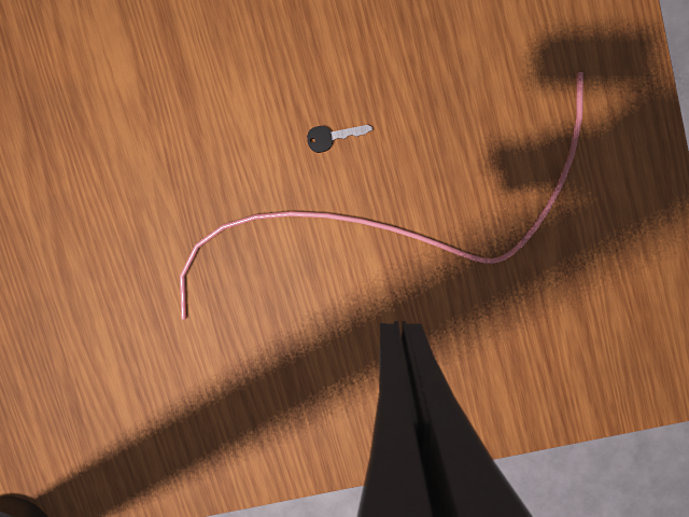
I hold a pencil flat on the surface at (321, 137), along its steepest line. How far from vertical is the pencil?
90°
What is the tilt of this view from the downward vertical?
7°
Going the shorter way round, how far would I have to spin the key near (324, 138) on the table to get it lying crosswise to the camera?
10°
